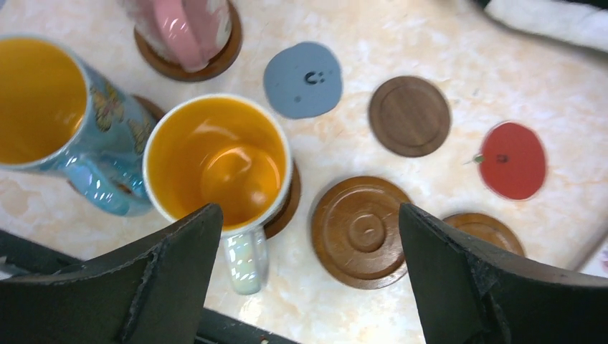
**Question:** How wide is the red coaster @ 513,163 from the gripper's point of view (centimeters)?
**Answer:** 7.8 centimeters

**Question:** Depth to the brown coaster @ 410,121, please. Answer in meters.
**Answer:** 0.328 meters

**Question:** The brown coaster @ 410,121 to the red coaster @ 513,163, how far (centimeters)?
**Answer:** 12.4 centimeters

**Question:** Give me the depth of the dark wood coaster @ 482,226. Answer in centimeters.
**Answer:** 31.2 centimeters

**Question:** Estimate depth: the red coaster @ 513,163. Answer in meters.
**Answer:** 0.335 meters

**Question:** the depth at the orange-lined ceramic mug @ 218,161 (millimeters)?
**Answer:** 300 millimeters

